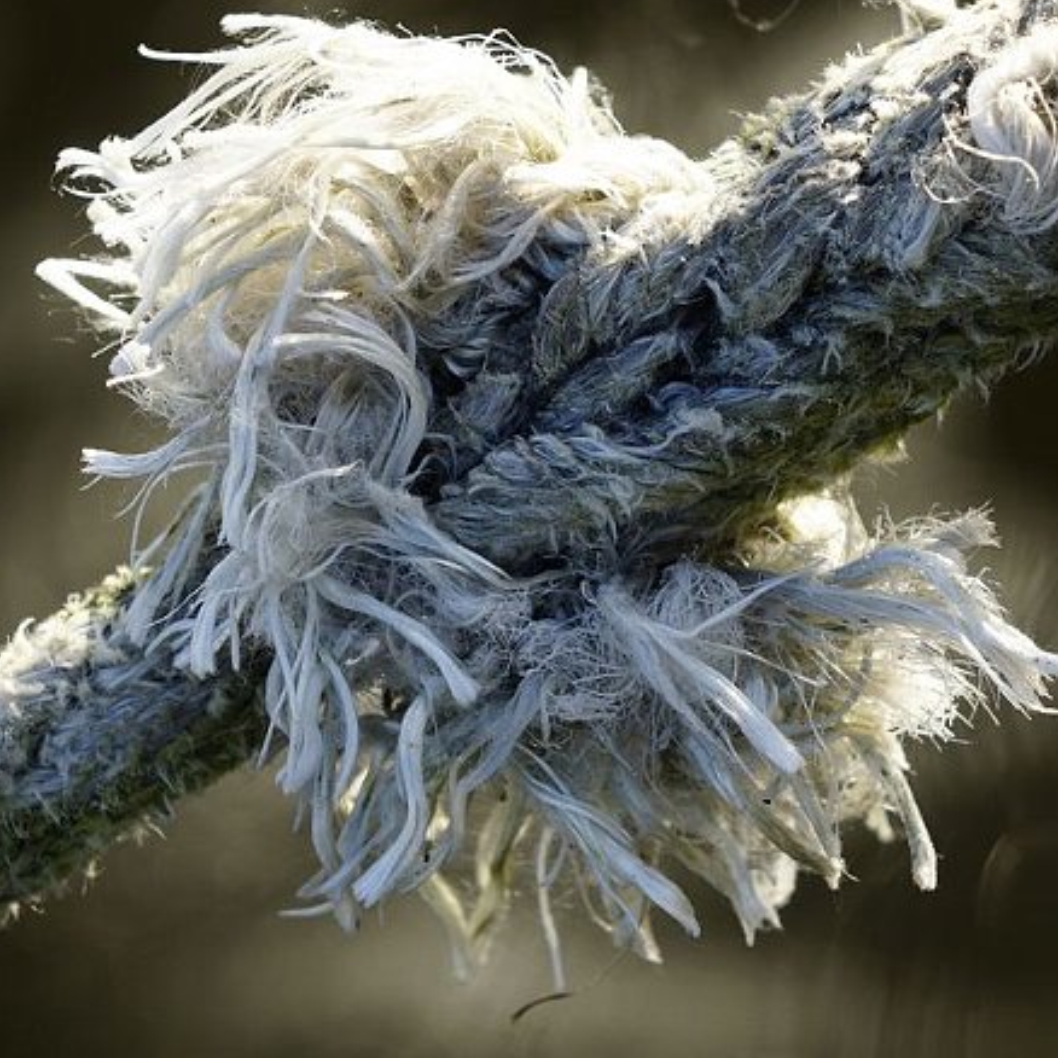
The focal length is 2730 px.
### How far back from the lens is the frayed rope located at (351, 469)? I need it in meters.
0.201

